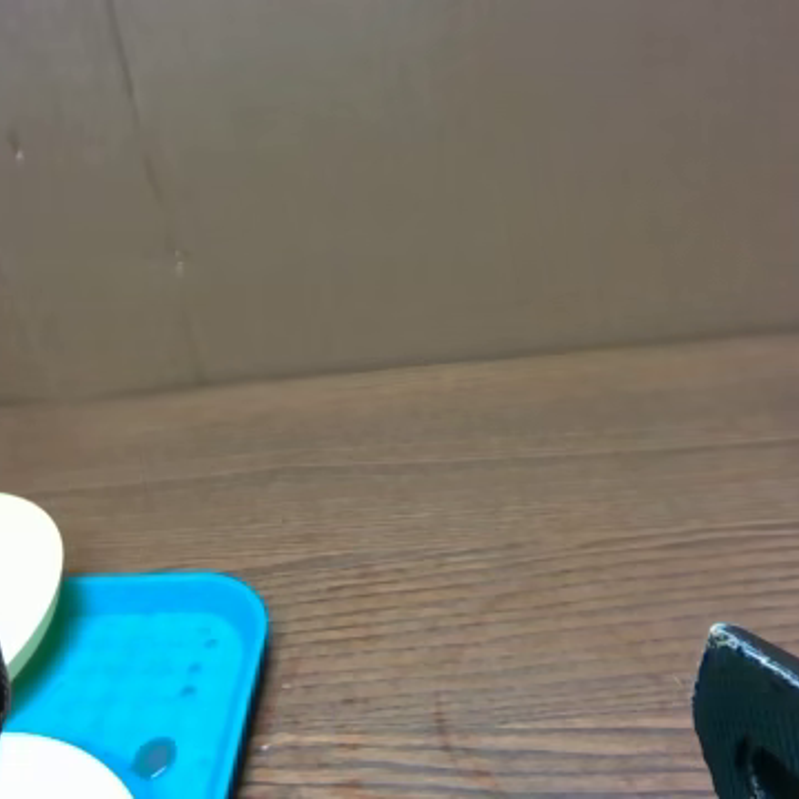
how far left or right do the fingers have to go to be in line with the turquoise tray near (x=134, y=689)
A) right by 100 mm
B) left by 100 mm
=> B)
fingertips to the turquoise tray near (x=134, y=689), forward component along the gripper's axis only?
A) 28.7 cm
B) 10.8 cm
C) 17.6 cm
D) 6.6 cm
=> C)
